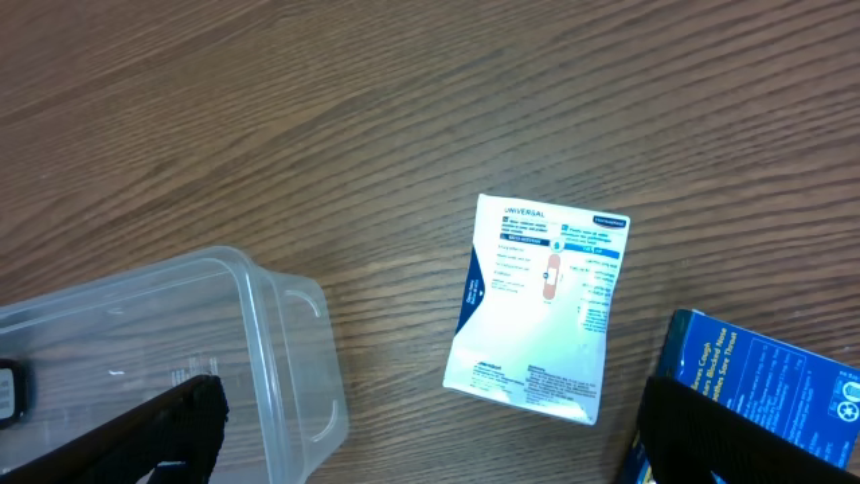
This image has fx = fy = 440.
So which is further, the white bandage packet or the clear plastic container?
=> The clear plastic container.
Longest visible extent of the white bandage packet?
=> 11 cm.
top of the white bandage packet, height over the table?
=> 4 cm.
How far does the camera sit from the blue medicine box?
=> 20 cm.
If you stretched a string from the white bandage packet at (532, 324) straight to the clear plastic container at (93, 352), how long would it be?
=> 33 cm.
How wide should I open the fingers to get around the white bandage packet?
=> 7 cm.
